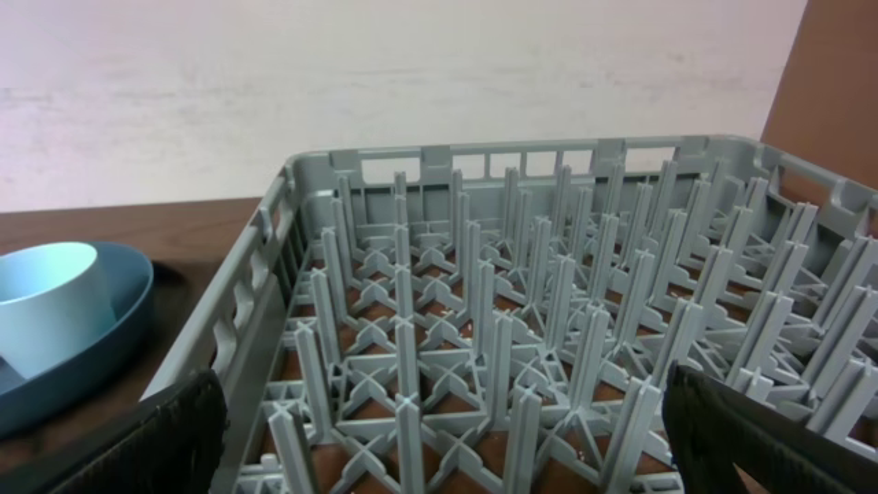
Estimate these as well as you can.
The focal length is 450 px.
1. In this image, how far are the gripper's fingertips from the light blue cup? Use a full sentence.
The straight-line distance between the gripper tips and the light blue cup is 11.7 inches.
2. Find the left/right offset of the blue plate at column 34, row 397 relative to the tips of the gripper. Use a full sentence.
The left/right displacement of the blue plate relative to the tool tip is 9.7 inches to the left.
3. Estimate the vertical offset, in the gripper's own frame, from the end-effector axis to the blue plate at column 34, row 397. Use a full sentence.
The TCP, moving up or down in the gripper's frame to center on the blue plate at column 34, row 397, needs to go 5.0 inches down.
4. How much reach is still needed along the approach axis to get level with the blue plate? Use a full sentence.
Along where the gripper points, the separation between its tips and the blue plate is 5.3 inches.
